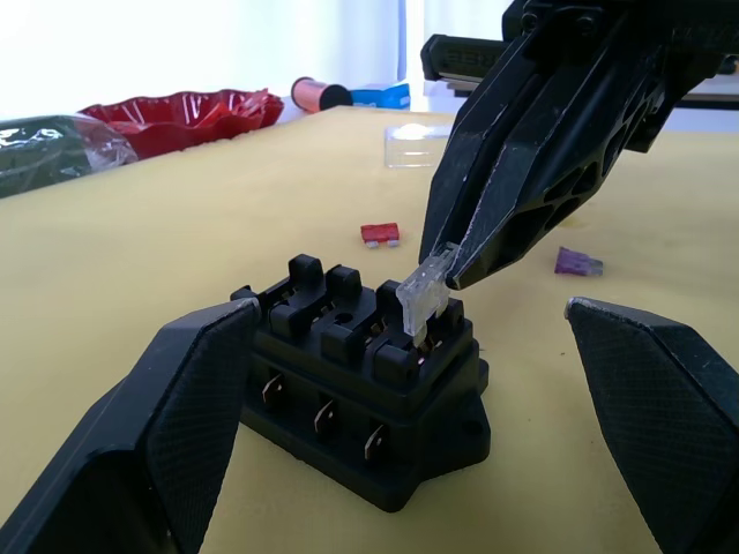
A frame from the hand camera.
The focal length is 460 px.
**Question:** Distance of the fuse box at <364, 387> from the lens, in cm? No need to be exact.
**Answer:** roughly 11 cm

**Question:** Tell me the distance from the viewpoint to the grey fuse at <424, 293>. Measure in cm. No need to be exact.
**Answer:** roughly 10 cm

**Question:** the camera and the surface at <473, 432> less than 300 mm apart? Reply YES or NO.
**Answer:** YES

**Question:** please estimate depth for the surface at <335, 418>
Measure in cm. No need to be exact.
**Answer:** roughly 12 cm

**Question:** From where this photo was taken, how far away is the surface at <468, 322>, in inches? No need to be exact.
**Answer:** roughly 5 in

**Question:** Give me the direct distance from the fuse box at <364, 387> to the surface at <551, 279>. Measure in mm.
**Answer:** roughly 119 mm

